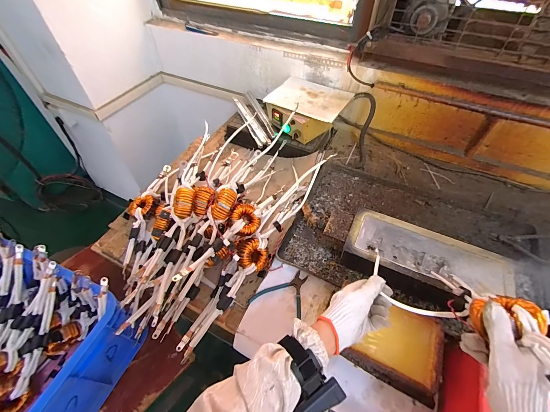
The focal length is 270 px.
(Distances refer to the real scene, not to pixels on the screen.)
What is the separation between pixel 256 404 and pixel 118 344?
43.9cm

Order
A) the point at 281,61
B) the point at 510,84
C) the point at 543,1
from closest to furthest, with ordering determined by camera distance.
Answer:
the point at 543,1
the point at 510,84
the point at 281,61

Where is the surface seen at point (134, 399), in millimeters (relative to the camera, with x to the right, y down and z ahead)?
(-319, 440, 606)

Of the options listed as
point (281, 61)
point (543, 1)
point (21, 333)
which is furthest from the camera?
point (281, 61)

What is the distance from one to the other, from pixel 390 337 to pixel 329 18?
0.961 meters

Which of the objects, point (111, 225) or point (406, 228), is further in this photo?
point (111, 225)

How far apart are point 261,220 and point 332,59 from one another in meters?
0.629

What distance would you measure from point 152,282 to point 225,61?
2.970 feet

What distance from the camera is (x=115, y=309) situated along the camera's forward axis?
54.4cm

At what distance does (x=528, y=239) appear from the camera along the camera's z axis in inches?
27.62

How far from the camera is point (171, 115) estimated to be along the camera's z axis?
4.573 ft

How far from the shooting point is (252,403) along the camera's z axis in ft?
1.024

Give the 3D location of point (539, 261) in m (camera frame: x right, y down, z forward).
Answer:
(0.636, 0.133, 0.641)

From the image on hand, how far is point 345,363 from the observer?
0.535 meters

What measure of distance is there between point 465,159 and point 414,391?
2.511ft

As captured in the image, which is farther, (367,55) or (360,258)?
(367,55)

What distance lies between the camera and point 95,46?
1077 millimetres

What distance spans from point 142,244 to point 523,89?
1.140 m

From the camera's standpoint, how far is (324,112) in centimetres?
84.9

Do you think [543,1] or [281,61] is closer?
[543,1]

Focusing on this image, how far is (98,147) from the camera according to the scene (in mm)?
1436

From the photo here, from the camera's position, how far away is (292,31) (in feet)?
3.222

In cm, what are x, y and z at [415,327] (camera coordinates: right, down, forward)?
(27.9, 24.2, 52.9)
